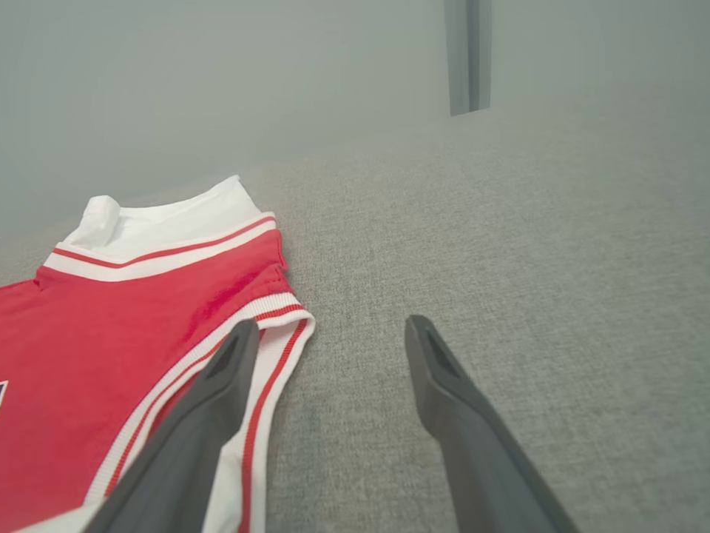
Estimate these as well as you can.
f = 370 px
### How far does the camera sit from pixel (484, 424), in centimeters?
7.5 cm

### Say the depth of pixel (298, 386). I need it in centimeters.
13.2 cm

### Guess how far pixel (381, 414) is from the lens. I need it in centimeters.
12.0 cm

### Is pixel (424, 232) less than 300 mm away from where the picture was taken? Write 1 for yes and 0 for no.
1

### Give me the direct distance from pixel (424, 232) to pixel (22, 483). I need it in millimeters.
197 mm

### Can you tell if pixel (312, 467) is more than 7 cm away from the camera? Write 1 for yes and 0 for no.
1

